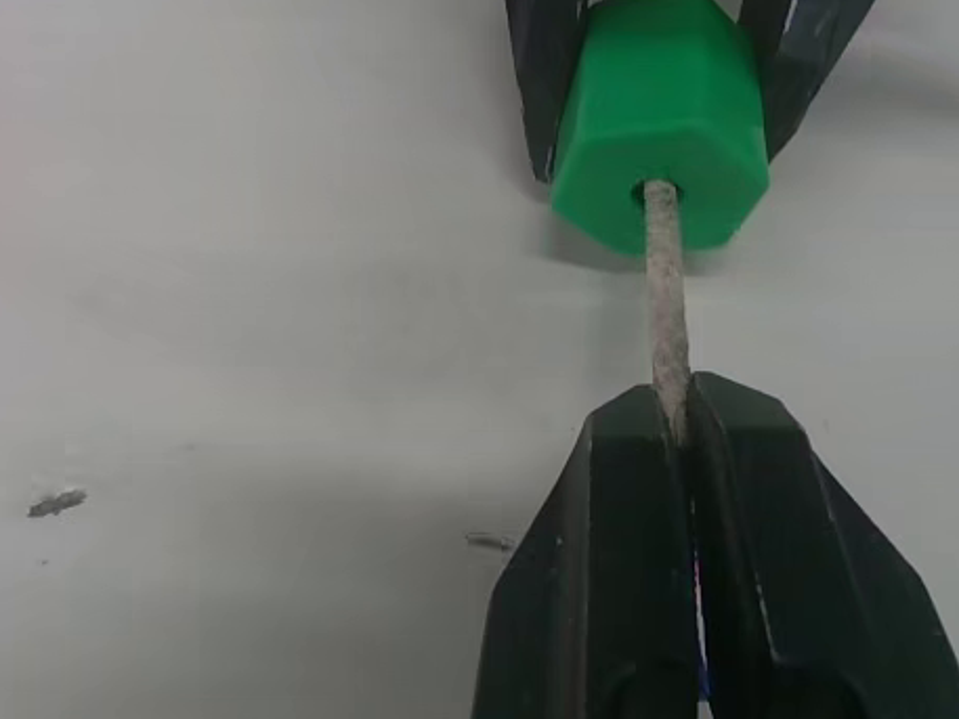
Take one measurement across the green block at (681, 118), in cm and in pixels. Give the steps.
True size ≈ 3.0 cm
Edge pixels: (560, 132), (762, 110)
Size in pixels = √((762 − 560)² + (132 − 110)²) = 203 px
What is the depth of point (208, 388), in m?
0.126
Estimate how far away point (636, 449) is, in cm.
7.5
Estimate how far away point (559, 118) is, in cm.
12.7
